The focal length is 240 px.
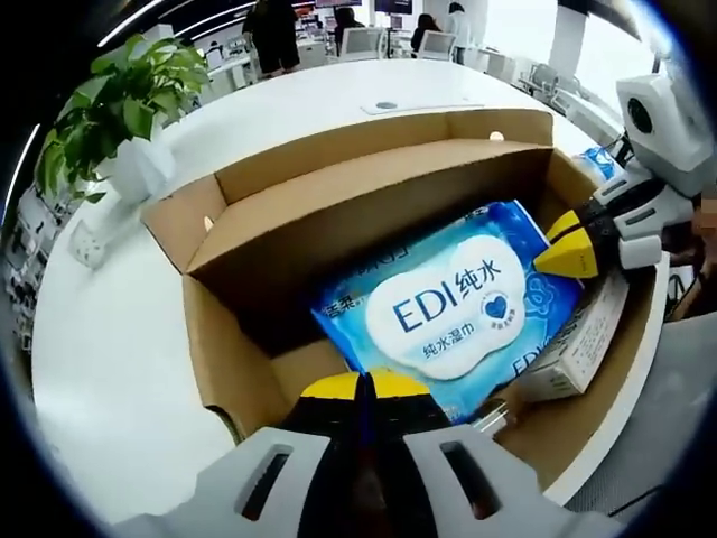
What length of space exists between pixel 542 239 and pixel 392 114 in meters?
0.330

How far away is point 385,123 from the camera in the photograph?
236 mm

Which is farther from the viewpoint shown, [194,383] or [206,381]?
[194,383]

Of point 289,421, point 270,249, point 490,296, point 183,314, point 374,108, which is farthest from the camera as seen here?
point 374,108

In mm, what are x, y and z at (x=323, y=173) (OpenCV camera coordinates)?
(-40, -88, 206)

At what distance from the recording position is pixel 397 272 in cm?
14.3

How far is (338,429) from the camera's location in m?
0.063

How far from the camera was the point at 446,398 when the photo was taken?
0.114 metres

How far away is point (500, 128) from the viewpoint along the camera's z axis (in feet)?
0.655

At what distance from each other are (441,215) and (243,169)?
7.54 inches

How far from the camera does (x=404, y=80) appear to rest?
485mm

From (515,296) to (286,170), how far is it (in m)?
0.232

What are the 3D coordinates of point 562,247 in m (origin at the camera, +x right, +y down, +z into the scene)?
(0.125, -0.013, 0.111)

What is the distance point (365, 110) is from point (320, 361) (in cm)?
40.5

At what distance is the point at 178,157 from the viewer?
0.348m

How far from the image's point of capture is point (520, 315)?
12.5 cm

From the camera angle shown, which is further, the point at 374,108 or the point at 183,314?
the point at 374,108
